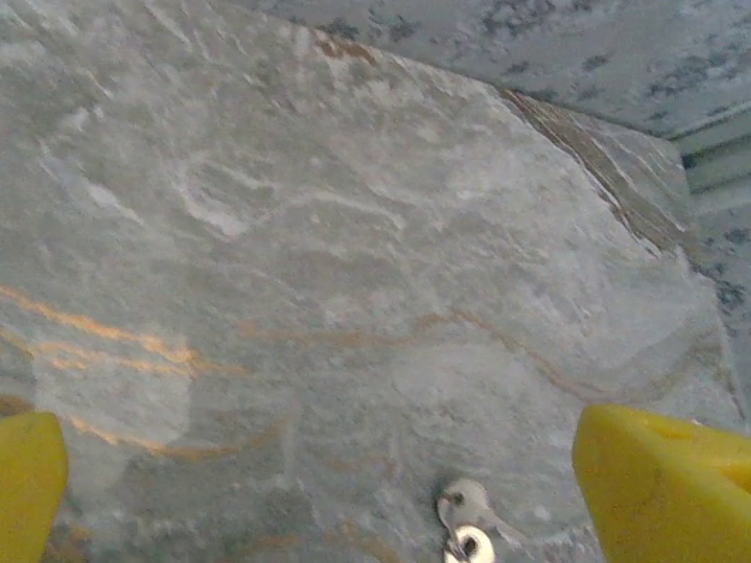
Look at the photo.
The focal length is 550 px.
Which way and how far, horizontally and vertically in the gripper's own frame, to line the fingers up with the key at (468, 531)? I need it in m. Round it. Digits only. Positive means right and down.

(0.04, 0.06)

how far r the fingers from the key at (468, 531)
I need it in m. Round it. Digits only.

0.08

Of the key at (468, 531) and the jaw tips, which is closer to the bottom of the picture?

the key at (468, 531)

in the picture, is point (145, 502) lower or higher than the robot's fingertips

lower

